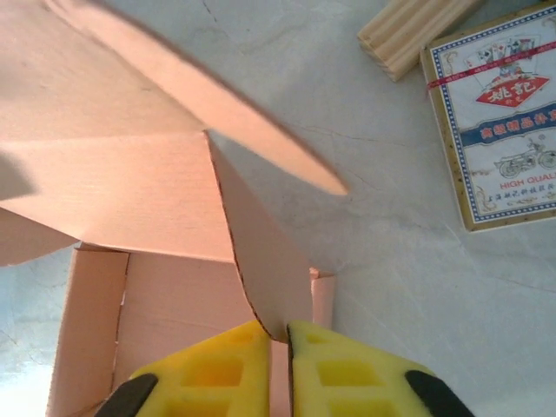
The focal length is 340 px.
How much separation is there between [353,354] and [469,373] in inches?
5.33

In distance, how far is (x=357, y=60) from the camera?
7.25 inches

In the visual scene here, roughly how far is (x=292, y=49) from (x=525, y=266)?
0.17 metres

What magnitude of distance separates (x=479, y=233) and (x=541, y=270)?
3.0cm

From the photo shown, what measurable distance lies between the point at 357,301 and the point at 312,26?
156mm

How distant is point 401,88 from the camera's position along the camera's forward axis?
0.579ft

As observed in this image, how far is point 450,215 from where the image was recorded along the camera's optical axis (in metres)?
0.17

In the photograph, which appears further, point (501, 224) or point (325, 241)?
point (325, 241)

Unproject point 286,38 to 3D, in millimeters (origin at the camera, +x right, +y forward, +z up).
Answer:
(7, 198, 100)

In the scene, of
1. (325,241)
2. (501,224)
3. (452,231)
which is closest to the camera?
(501,224)

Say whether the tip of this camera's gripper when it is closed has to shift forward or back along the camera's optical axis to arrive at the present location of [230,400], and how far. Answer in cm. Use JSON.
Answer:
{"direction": "back", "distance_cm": 3.6}

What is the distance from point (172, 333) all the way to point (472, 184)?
195mm

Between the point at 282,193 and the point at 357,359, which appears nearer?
the point at 357,359

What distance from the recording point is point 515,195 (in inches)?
5.66

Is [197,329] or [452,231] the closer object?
[452,231]

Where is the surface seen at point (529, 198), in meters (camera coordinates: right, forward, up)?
(0.107, 0.142, 0.005)

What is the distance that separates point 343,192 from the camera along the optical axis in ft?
0.61

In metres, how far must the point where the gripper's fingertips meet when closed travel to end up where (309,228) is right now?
0.11

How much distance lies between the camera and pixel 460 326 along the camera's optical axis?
0.553ft

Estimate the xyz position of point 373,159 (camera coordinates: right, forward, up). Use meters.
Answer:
(0.053, 0.182, 0.027)

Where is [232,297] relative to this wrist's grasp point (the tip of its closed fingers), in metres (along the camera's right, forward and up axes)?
(-0.027, 0.115, -0.018)

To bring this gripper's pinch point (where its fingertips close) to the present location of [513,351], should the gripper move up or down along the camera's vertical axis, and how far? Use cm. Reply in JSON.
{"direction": "down", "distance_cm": 3.2}

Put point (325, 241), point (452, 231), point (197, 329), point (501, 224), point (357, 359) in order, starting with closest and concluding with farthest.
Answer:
1. point (357, 359)
2. point (501, 224)
3. point (452, 231)
4. point (325, 241)
5. point (197, 329)

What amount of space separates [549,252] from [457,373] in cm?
7.3

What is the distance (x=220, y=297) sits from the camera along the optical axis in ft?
0.69

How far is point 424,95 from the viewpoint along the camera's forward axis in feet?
0.56

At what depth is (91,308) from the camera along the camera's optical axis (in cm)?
22.1
